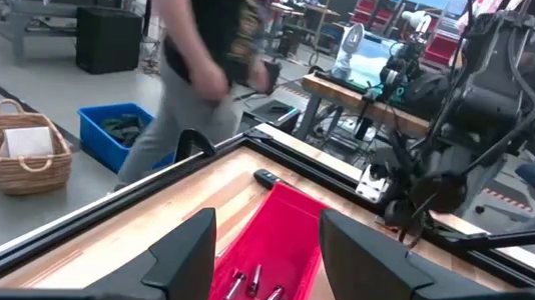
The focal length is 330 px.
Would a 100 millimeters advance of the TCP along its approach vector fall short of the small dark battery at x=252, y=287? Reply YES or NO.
YES
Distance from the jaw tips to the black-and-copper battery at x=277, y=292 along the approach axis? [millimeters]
About 249 millimeters.
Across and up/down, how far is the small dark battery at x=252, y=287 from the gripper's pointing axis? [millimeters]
It's 3 millimeters right and 240 millimeters down in the gripper's frame.
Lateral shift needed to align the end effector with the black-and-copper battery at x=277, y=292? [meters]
Roughly 0.034 meters right.
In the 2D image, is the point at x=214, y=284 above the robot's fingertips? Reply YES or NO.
NO.
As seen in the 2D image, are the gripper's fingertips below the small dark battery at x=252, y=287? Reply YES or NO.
NO.
